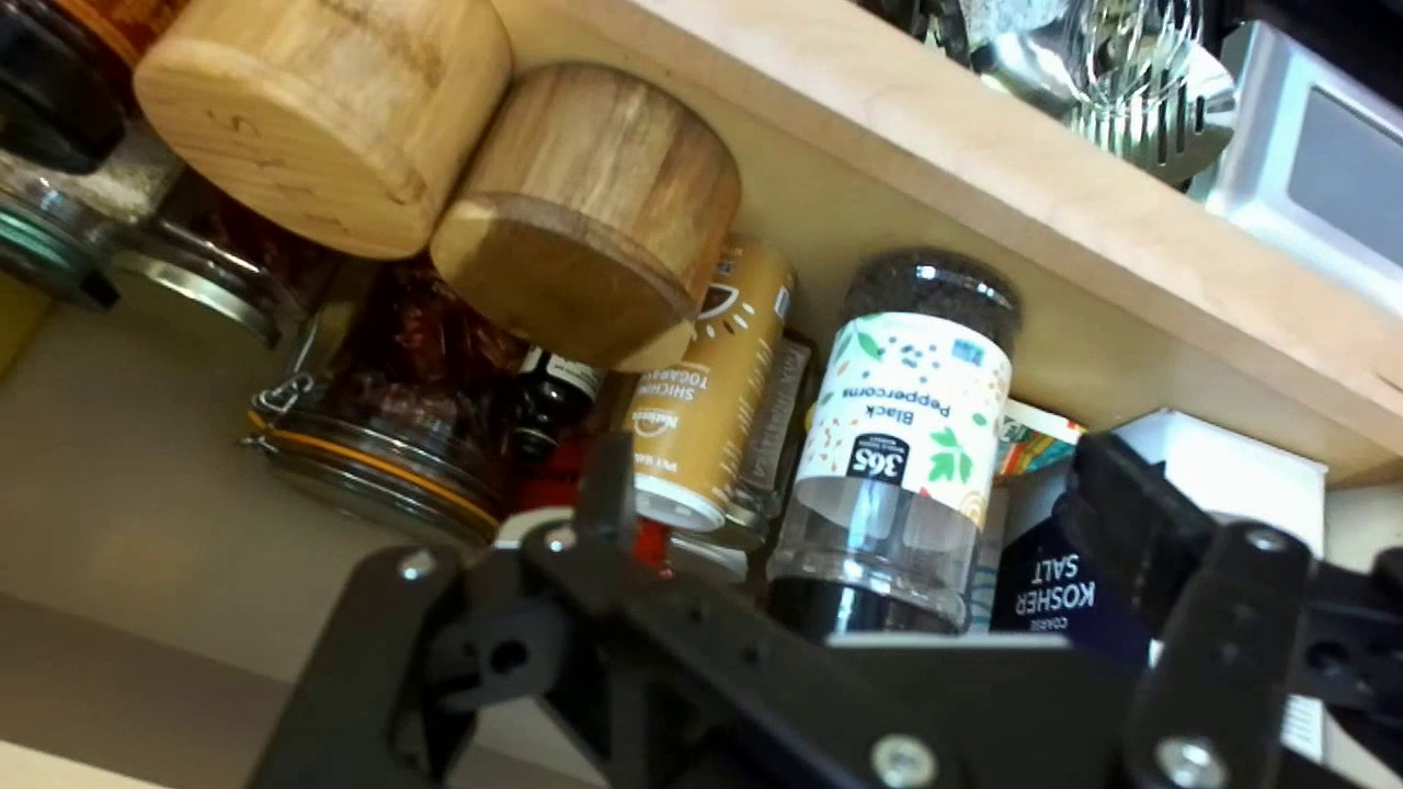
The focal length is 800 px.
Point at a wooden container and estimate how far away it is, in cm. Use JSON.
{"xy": [592, 212], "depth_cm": 24.1}
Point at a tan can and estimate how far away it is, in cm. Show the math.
Position in the image: (694, 407)
Endpoints: (659, 521), (745, 239)
Apparent size = sqrt((745 - 659)^2 + (521 - 239)^2) = 295 px
Real size: about 11.7 cm
Depth = focal length * real size / apparent size = 800 * 11.7 / 295 = 31.7 cm
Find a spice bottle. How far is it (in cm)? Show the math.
Position in the image: (893, 480)
Endpoints: (810, 432), (994, 465)
Apparent size = sqrt((994 - 810)^2 + (465 - 432)^2) = 187 px
Real size: about 6.3 cm
Depth = focal length * real size / apparent size = 800 * 6.3 / 187 = 27.0 cm
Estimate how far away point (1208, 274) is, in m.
0.28
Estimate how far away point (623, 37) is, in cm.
24.3
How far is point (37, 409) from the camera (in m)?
0.40
